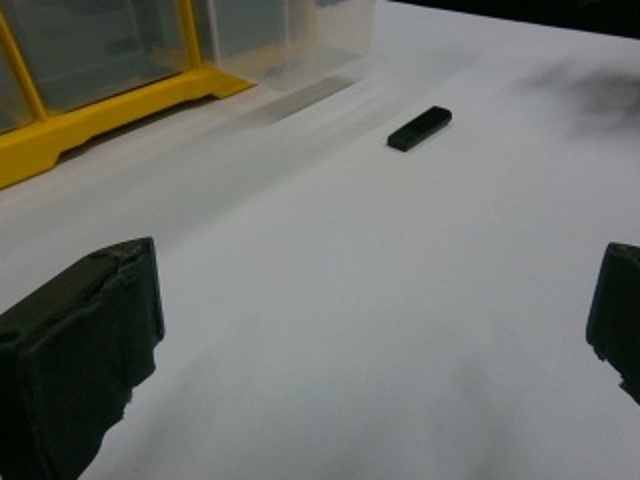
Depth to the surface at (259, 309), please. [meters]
About 0.186 meters
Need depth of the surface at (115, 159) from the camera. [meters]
About 0.287 meters
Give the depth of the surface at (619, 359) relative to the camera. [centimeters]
About 7.9 centimeters
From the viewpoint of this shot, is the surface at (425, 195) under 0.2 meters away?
Nope
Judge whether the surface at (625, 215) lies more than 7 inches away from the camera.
Yep
